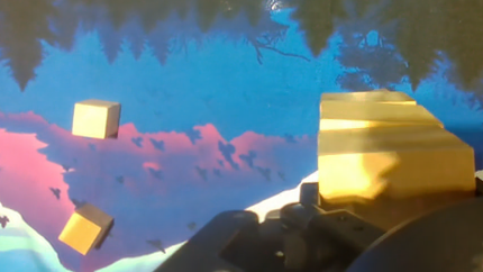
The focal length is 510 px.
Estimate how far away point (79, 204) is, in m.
0.493
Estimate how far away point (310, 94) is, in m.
0.483
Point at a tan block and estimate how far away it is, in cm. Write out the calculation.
Pixel: (89, 225)
Opposite edges: (69, 218), (102, 239)
Apparent span = √((102 - 69)² + (239 - 218)²) = 39 px
Physical span ≈ 3.6 cm
Distance = focal length · physical span / apparent span = 510 · 3.6 / 39 = 47.1 cm
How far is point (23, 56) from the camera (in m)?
0.486
